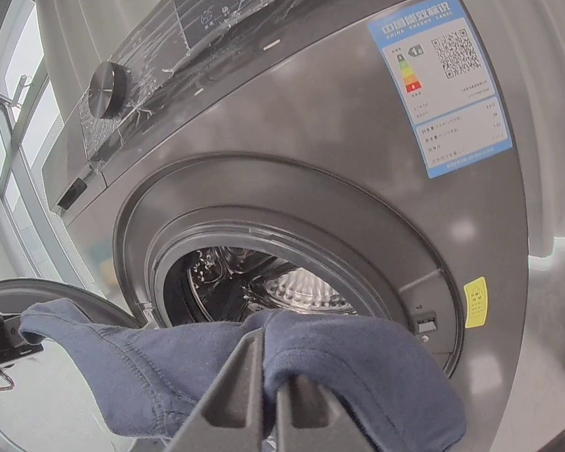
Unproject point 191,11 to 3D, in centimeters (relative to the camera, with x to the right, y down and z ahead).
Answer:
(-6.9, -16.8, 14.1)

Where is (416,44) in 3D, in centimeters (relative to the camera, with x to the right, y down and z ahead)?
(8.7, -11.2, 11.9)

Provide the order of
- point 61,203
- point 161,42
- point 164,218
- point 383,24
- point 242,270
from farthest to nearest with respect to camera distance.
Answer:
1. point 242,270
2. point 61,203
3. point 164,218
4. point 161,42
5. point 383,24

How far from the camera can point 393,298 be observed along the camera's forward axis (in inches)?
8.31

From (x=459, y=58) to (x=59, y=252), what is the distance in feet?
10.148

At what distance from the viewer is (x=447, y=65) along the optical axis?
4.68 inches

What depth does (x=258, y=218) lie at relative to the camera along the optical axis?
0.220 metres

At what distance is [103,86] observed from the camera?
0.179 m

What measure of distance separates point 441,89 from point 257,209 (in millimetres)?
170

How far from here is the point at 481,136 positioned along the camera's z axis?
13.1cm

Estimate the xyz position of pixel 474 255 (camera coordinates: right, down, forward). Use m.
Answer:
(0.150, 0.025, 0.164)

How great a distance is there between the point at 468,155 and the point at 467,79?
0.163ft

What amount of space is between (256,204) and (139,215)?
0.529ft

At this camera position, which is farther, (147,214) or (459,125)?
(147,214)

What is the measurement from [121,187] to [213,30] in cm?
19.9

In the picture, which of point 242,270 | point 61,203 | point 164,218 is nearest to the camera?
point 164,218

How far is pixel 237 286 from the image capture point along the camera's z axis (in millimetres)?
632

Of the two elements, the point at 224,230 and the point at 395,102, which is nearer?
the point at 395,102

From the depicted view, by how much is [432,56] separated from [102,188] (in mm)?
355

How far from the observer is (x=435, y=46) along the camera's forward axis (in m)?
0.116

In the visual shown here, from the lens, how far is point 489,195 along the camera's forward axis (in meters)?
0.144

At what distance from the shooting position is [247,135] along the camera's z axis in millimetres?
178

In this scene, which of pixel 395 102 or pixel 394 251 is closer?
pixel 395 102
